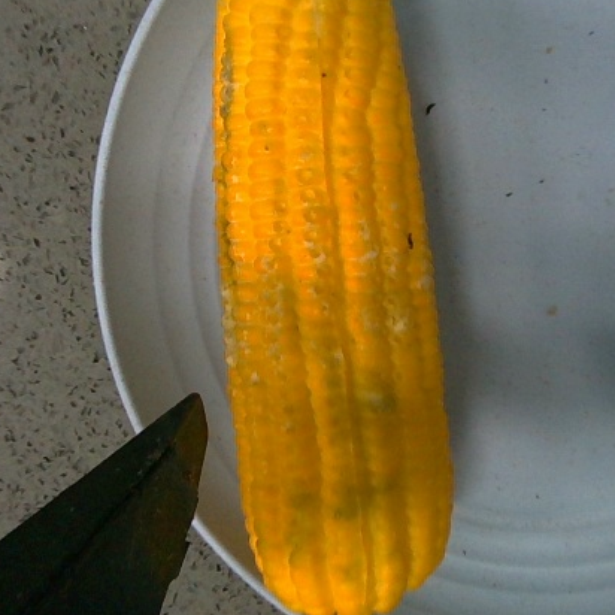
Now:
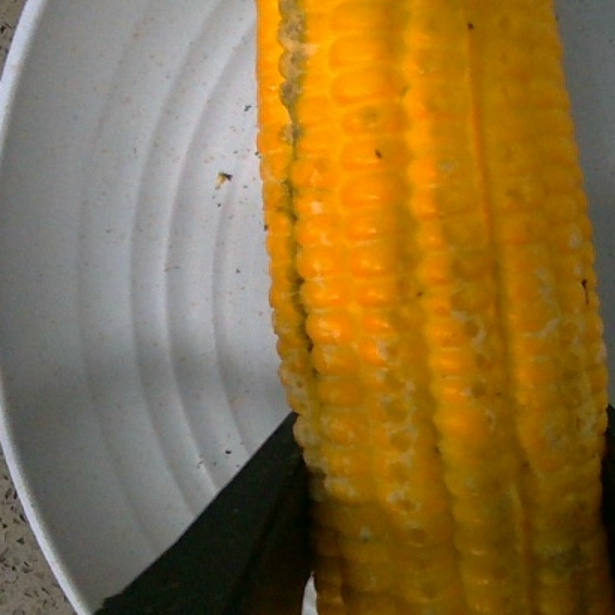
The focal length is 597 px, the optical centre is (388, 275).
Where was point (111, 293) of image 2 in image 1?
[178, 228]
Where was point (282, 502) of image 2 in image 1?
on the gripper
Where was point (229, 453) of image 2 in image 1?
hidden
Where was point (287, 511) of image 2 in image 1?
on the gripper
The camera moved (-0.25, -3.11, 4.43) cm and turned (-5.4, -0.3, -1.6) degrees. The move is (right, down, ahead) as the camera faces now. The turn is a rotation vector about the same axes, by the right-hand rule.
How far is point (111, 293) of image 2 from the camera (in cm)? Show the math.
Same point in image 1: (178, 228)
Lens distortion: small
Corrected for the turn = (178, 228) rotated by (5.4, 0.3, 1.6) degrees = (181, 165)
Shift in y = 165 - 293 = -128 px
Pixels from centre = 165 - 275 = -110 px
Depth = (focal length × move down - pixels from centre × move ahead) / shift = (597 × (-3.11) - (-110) × 4.43) / (-128) = (-1856.67 - (-487.3)) / (-128) = -1369.37 / (-128) = 10.7 cm
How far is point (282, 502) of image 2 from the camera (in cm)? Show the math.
Same point in image 1: it moves with the camera, so can't triangulate
Depth by eye ≈ 7.3 cm
